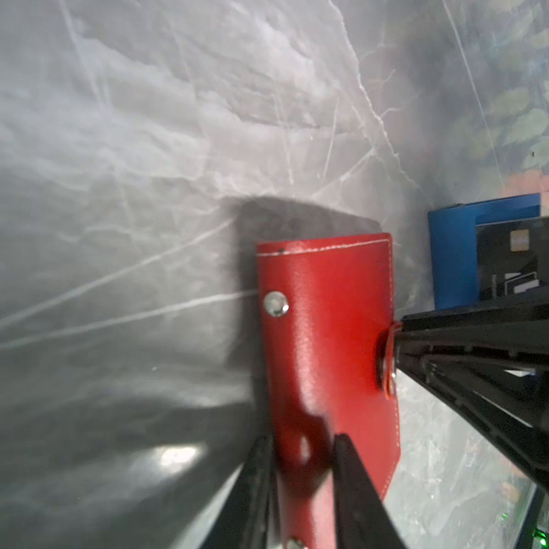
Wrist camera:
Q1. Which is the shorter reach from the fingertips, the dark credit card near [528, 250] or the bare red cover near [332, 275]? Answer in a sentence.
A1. Closest is the bare red cover.

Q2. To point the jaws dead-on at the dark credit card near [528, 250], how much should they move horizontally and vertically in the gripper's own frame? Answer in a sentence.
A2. Go 127 mm right and 23 mm up.

